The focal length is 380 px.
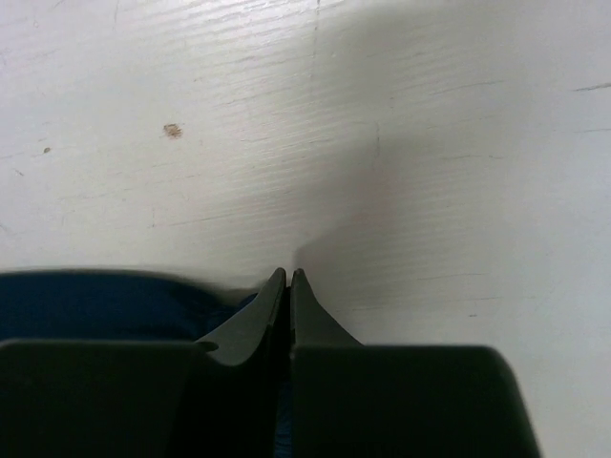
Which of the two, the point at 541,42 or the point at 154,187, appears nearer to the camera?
the point at 541,42

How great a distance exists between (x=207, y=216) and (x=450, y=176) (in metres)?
0.096

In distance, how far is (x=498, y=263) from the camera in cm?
15.2

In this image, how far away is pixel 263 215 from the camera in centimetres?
15.1

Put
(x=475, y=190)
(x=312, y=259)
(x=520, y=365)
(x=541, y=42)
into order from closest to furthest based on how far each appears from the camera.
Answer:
(x=541, y=42)
(x=475, y=190)
(x=312, y=259)
(x=520, y=365)

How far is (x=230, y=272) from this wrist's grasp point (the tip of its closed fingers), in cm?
3.3

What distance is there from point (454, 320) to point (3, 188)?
0.675 ft

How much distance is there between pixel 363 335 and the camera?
179 millimetres

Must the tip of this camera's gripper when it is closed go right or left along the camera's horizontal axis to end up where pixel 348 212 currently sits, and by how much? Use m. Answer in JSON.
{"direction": "right", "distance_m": 0.023}

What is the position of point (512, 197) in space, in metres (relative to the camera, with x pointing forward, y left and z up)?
(0.137, -0.076, 0.014)

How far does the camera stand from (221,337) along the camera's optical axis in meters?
0.081

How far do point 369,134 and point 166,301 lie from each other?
11.6 cm

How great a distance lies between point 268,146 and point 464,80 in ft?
0.226

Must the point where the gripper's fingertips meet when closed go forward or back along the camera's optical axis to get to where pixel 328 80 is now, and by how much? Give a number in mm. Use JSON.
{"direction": "back", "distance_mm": 27}

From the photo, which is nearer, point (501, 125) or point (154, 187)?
point (501, 125)

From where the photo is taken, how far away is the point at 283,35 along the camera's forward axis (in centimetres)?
11.7

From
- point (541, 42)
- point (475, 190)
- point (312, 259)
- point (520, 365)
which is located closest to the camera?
point (541, 42)

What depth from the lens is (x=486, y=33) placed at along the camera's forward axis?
0.111 meters

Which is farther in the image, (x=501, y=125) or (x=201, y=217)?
(x=201, y=217)

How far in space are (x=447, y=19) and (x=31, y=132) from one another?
15.4cm

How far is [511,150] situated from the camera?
5.04 inches

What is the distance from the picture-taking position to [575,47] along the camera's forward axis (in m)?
0.111

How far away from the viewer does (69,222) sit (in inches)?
6.43

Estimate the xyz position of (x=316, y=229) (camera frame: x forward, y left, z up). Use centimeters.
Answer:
(15.2, -0.4, 0.2)

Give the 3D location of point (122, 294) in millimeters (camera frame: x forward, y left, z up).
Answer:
(173, 85, -28)

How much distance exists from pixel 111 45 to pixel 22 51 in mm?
33

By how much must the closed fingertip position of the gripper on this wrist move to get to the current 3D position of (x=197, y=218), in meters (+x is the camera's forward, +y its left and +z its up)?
(0.006, 0.039, 0.023)
